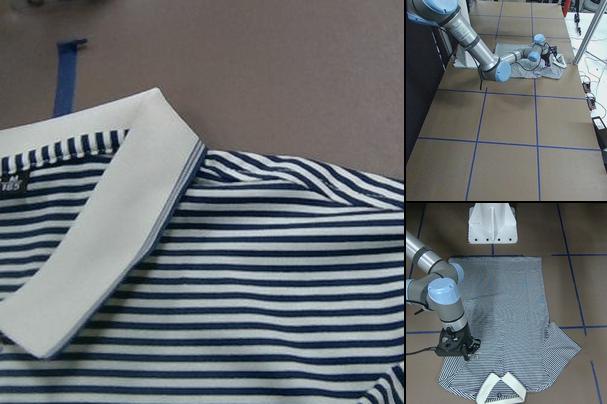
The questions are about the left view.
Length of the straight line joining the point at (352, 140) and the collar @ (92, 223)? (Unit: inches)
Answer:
Estimated: 4.8 inches.
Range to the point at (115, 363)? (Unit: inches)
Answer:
About 8.9 inches.
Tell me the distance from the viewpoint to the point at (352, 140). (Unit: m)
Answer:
Approximately 0.251 meters.
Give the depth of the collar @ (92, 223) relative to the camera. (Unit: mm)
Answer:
Depth: 248 millimeters.
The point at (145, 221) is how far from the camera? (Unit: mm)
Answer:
The point at (145, 221) sits about 240 millimeters away.
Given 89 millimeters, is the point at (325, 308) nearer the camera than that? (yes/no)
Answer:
No
